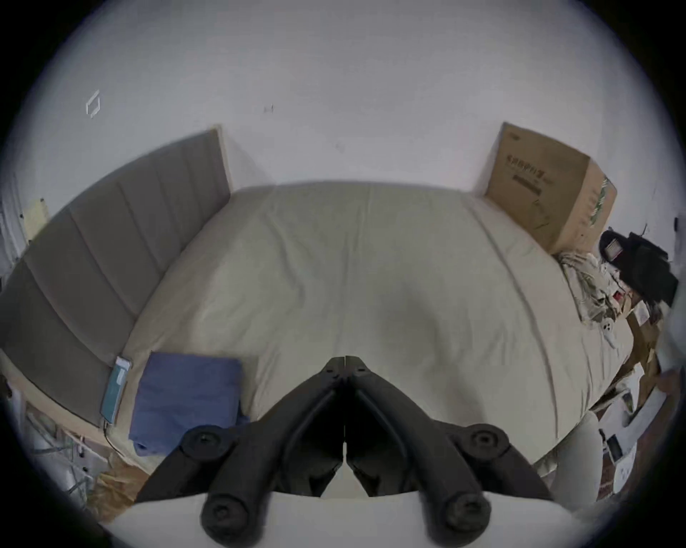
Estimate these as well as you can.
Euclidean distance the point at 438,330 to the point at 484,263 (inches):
12.4
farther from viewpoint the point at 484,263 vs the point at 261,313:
point at 484,263
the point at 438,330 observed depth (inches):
14.2
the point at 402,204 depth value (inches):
30.4
